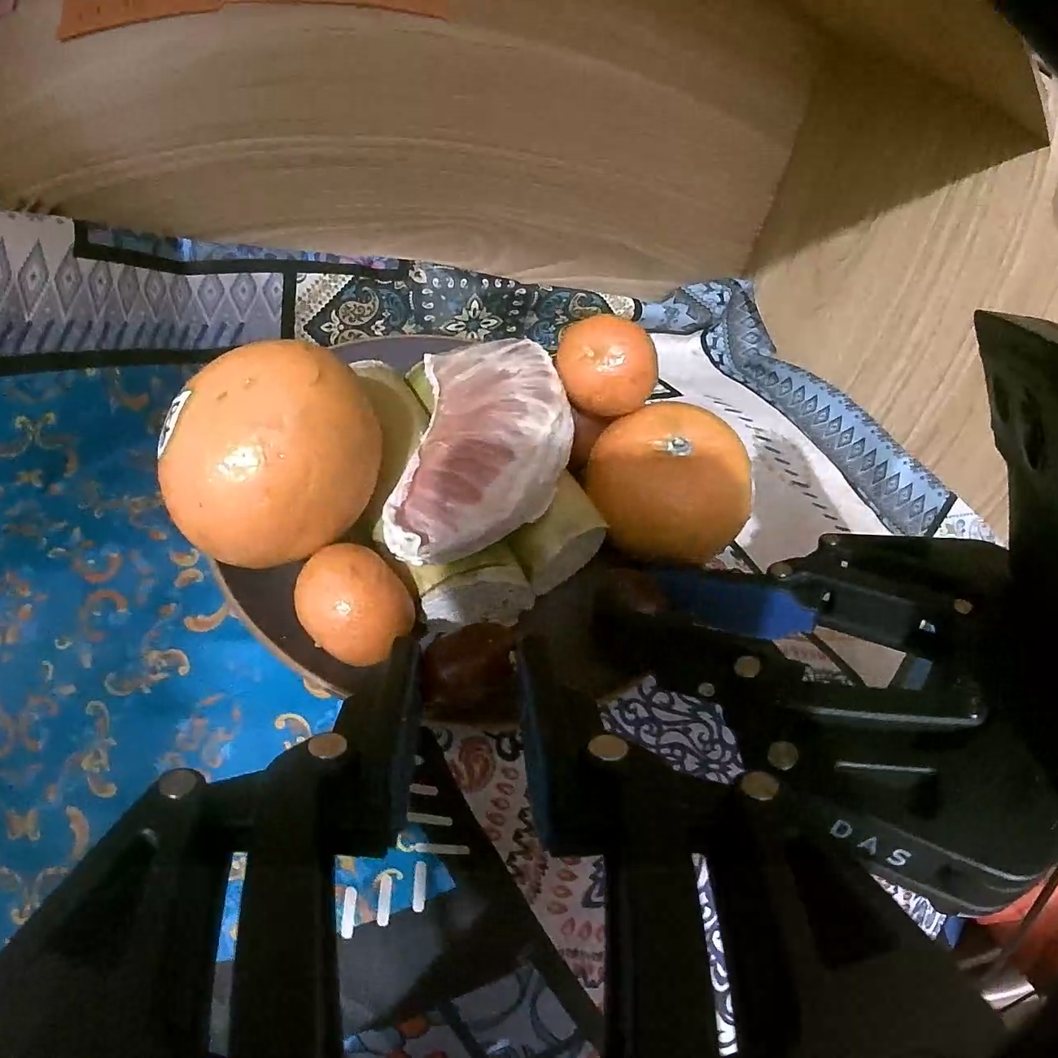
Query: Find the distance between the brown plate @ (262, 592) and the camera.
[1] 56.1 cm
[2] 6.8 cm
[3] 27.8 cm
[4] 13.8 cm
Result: 4
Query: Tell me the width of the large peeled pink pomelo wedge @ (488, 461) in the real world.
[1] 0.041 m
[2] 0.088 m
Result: 1
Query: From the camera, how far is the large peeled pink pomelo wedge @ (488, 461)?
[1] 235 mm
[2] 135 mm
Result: 2
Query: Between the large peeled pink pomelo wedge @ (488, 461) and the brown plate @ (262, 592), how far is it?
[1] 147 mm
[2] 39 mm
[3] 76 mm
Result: 3
